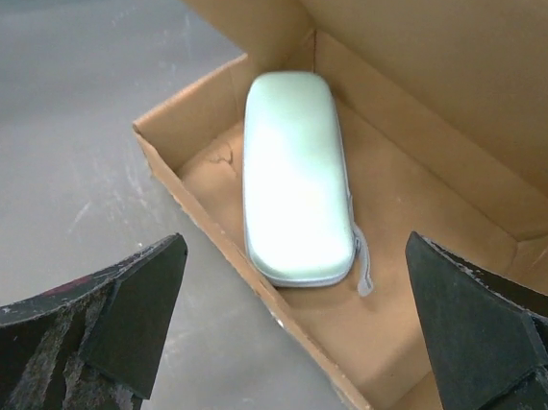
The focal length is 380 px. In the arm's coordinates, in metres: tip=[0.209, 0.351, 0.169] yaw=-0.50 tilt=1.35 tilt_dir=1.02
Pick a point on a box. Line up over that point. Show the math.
Box: at (496, 142)
Going straight down, the gripper lands at: (265, 295)
Gap right in the image ≈ 0.145 m
Gap up in the image ≈ 0.096 m
Image right, in the arm's axes = (cos(yaw), sin(yaw)) = (cos(-0.50), sin(-0.50)) = (0.878, -0.479)
Image up, in the arm's axes = (-sin(yaw), cos(yaw)) = (0.479, 0.878)
Move = gap right × image right + gap up × image up = 0.145 × (0.878, -0.479) + 0.096 × (0.479, 0.878) = (0.173, 0.015) m
New position = tip + move = (0.209, 0.351) + (0.173, 0.015) = (0.382, 0.366) m
Distance to move = √(0.173² + 0.015²) = 0.174 m
Already lined up (within 0.02 m)? 0.174 ≥ 0.02, so no
